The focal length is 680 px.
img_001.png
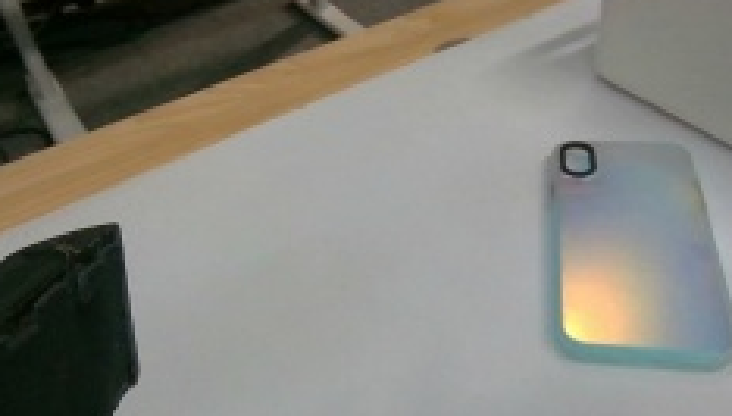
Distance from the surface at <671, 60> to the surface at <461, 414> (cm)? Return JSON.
{"answer_cm": 24.3}
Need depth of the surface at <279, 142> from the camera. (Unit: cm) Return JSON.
{"answer_cm": 41.1}
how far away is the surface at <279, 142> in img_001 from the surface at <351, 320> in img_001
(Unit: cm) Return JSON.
{"answer_cm": 14.7}
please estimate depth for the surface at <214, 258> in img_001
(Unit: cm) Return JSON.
{"answer_cm": 34.0}
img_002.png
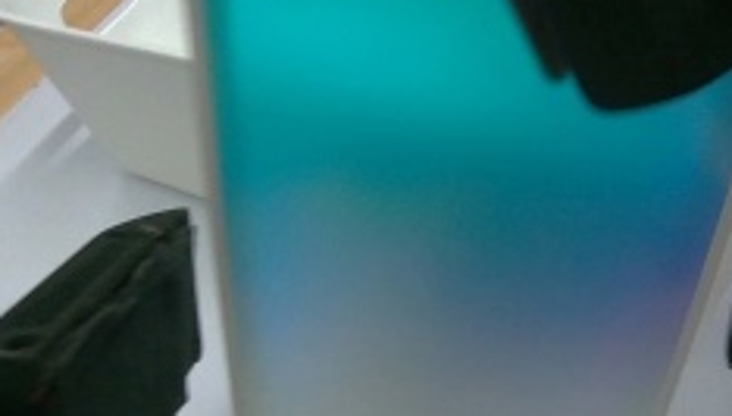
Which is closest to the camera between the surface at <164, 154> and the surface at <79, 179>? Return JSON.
{"answer": "surface at <164, 154>"}
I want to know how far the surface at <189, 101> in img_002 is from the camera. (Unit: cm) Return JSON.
{"answer_cm": 23.8}
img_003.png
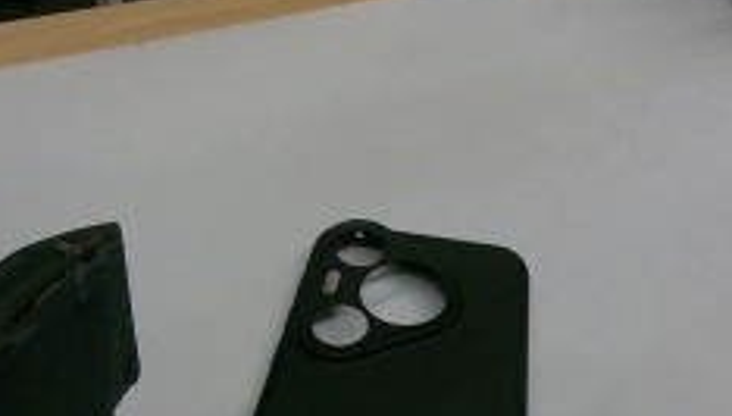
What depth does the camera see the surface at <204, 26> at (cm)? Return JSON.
{"answer_cm": 42.6}
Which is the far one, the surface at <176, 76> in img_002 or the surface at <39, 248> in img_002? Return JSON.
{"answer": "surface at <39, 248> in img_002"}
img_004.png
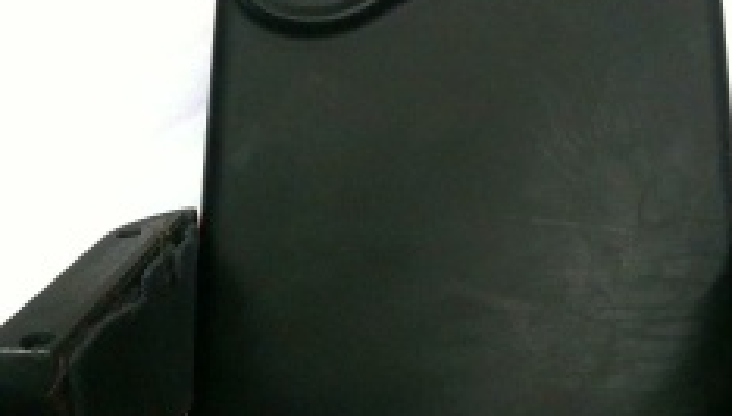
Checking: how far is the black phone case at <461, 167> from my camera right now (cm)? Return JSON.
{"answer_cm": 8.6}
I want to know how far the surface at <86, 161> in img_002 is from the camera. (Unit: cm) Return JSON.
{"answer_cm": 33.8}
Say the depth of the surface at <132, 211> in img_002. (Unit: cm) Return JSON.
{"answer_cm": 31.2}
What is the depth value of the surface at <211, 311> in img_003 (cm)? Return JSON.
{"answer_cm": 23.2}
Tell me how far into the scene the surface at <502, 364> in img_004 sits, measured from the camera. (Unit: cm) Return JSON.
{"answer_cm": 8.0}
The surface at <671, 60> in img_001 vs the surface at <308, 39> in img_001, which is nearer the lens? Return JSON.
{"answer": "surface at <671, 60> in img_001"}
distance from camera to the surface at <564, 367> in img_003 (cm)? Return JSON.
{"answer_cm": 21.8}
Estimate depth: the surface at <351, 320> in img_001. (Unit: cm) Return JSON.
{"answer_cm": 30.2}
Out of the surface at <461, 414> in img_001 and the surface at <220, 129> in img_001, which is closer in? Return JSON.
{"answer": "surface at <461, 414> in img_001"}
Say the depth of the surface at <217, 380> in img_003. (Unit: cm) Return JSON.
{"answer_cm": 21.1}
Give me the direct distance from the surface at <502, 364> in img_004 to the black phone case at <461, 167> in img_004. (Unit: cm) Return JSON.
{"answer_cm": 2.5}
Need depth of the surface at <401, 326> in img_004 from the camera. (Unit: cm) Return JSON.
{"answer_cm": 8.2}
